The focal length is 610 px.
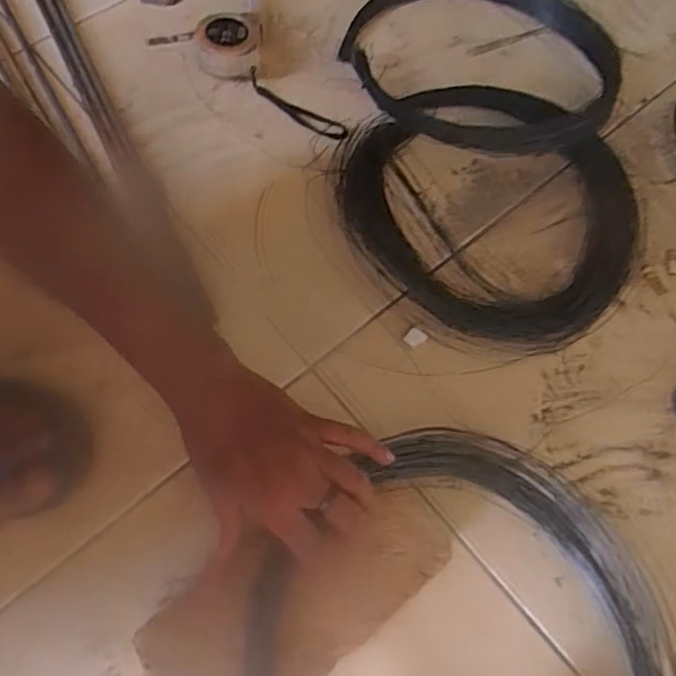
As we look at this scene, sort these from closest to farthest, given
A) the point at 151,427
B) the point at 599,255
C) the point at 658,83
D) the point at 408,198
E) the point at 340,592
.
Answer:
the point at 340,592 → the point at 408,198 → the point at 151,427 → the point at 599,255 → the point at 658,83

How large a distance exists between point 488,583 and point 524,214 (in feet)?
1.09

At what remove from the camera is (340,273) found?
1.762ft

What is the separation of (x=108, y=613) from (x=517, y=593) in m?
0.31

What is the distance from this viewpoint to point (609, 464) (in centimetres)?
52.6

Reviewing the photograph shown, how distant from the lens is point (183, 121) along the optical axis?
0.58m

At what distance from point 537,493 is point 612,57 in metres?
0.42

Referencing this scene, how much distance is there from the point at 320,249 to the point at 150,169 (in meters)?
0.19

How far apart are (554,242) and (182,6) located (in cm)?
44.4

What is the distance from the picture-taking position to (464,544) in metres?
0.49

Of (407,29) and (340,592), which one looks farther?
(407,29)

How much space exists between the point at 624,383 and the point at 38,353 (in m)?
0.50

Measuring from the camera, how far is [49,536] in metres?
0.45

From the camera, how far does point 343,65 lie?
23.68 inches

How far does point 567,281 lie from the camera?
1.869 feet

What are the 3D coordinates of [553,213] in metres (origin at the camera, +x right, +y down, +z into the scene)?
(0.205, -0.120, 0.593)

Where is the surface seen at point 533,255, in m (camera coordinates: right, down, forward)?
(0.181, -0.078, 0.577)

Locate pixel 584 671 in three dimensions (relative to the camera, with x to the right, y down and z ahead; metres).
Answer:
(0.177, 0.239, 0.466)

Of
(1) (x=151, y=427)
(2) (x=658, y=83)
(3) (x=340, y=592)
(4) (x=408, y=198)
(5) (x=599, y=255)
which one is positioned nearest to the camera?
(3) (x=340, y=592)

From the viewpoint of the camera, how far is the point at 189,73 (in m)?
0.59

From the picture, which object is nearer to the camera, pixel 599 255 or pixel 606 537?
pixel 606 537

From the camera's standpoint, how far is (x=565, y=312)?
0.56m
